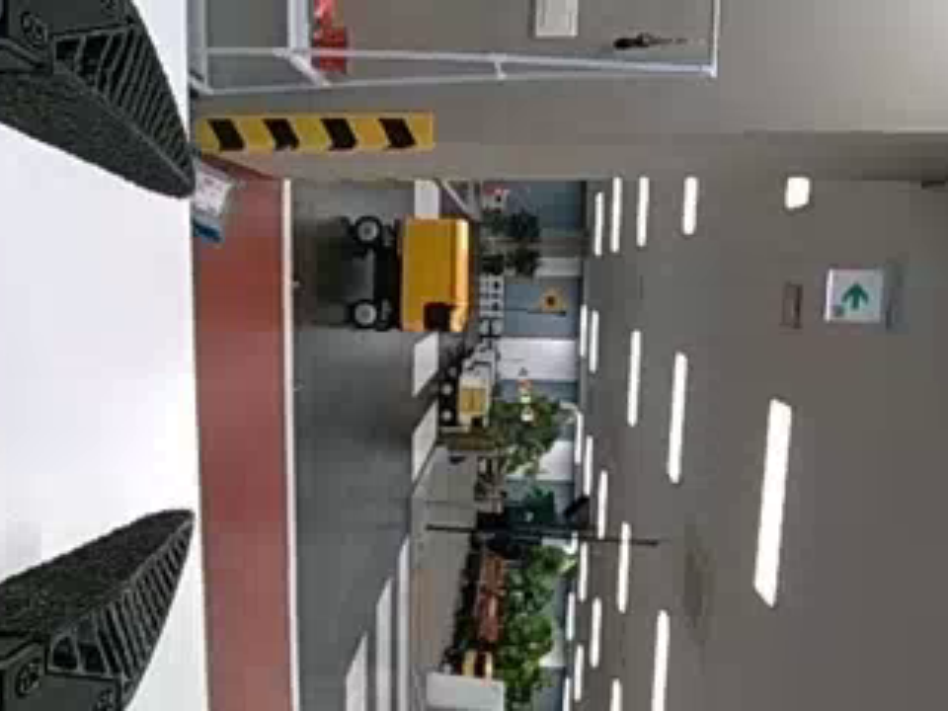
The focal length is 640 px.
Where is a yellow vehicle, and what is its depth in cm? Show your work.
Location: (419, 247)
Endpoints: (410, 220), (410, 330)
Size in the image = 330 − 220 = 110 px
Real size ≈ 70.0 cm
Depth = focal length × real size ÷ size in the image = 640 × 70.0 ÷ 110 = 407.3 cm
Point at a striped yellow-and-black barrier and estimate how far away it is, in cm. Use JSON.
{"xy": [288, 131], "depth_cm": 206.8}
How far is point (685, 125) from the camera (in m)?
1.901
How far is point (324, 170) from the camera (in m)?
2.622
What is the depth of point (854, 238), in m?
3.105
